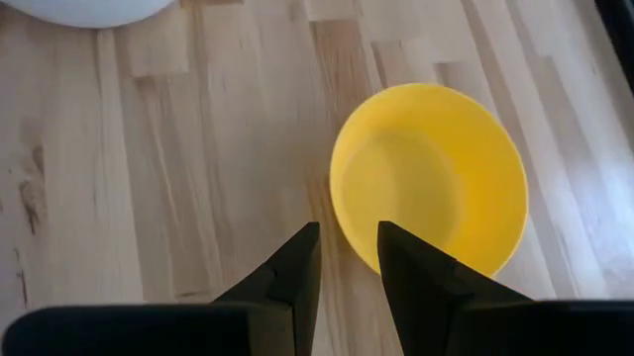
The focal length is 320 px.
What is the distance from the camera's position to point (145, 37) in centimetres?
21.1

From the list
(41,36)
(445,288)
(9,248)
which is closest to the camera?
(445,288)

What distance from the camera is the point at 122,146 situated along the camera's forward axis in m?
0.195

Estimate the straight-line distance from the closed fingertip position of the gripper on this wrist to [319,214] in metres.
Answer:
0.101

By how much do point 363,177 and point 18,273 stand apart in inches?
8.00

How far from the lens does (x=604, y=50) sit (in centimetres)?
29.4

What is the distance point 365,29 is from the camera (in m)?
0.246

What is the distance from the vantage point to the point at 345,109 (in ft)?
0.749

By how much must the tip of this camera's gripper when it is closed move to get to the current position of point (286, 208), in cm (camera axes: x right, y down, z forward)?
(-3.4, 0.0, 9.7)

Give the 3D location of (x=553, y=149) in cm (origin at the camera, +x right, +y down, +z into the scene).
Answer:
(18.6, -2.5, 25.8)

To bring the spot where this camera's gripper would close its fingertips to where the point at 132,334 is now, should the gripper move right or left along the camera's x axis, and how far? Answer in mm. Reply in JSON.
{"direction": "left", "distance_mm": 32}

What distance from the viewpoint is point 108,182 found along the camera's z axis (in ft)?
0.620

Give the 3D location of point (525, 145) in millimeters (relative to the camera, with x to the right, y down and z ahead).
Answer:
(160, -27, 253)

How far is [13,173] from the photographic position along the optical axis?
0.593 feet

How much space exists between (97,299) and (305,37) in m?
0.212

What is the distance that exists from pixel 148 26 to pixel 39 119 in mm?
88

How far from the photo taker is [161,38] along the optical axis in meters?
0.213

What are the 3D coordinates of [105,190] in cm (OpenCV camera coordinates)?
(-12.9, 0.6, 18.8)

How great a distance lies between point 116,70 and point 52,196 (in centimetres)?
8.5

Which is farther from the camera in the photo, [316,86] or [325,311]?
[316,86]

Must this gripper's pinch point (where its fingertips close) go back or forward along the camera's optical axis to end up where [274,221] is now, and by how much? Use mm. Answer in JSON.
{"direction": "forward", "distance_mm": 94}

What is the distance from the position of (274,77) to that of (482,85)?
0.165 metres

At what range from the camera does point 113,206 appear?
18.7cm

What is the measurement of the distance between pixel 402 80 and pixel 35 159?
0.798ft

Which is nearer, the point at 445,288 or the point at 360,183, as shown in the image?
the point at 445,288

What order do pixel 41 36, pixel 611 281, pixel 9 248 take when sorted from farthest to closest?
pixel 611 281 → pixel 41 36 → pixel 9 248
